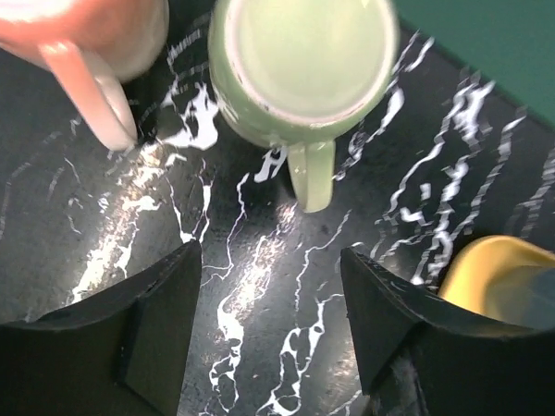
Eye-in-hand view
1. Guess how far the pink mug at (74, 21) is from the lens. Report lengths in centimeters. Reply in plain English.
From the viewpoint of this photo, the pink mug at (74, 21) is 13.7 cm away.
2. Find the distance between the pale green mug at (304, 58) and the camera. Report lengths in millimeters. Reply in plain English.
The camera sees the pale green mug at (304, 58) at a depth of 147 mm.
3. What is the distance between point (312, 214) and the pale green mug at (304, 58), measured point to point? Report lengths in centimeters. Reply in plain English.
The vector from point (312, 214) to the pale green mug at (304, 58) has a length of 12.2 cm.
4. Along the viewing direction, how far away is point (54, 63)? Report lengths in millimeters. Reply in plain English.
Point (54, 63) has a depth from the camera of 146 mm.
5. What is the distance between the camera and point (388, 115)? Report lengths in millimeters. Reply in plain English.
From the viewpoint of this photo, point (388, 115) is 246 mm away.
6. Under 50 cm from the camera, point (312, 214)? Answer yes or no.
Yes
